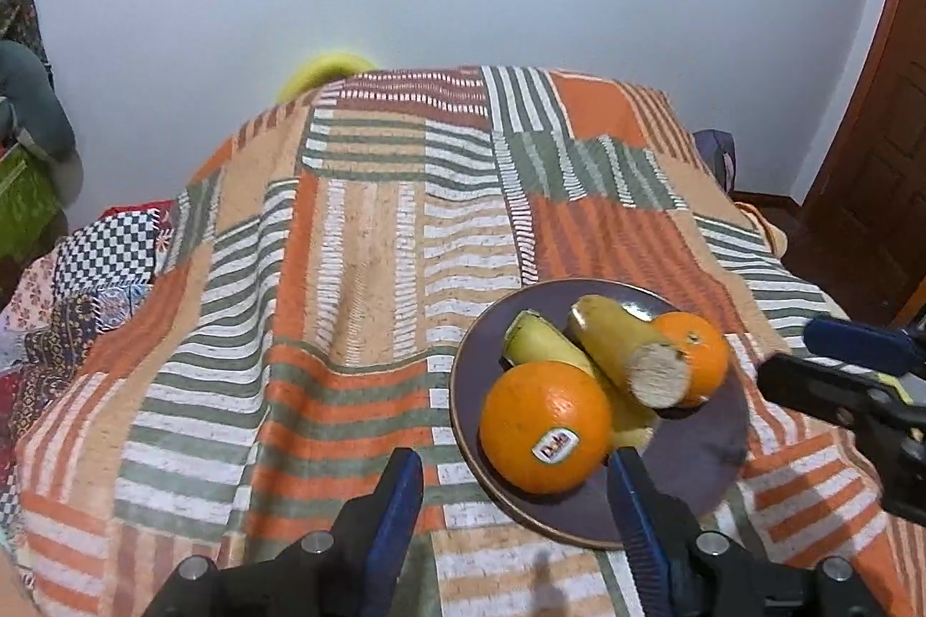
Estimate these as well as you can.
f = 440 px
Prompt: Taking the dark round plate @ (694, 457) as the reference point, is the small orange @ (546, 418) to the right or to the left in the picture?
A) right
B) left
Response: B

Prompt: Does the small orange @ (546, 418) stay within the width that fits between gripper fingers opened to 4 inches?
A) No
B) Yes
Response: B

